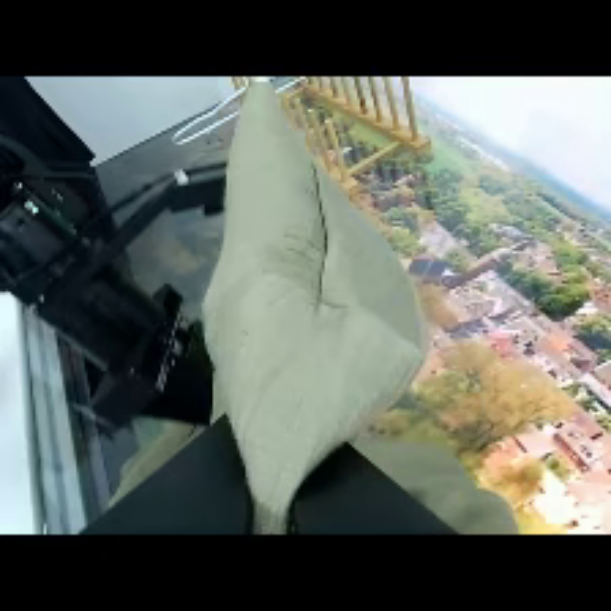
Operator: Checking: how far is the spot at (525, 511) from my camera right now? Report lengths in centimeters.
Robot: It's about 45 cm away.
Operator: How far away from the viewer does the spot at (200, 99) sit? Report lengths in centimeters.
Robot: Roughly 114 cm.
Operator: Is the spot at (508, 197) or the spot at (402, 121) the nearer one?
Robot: The spot at (508, 197) sits closer.
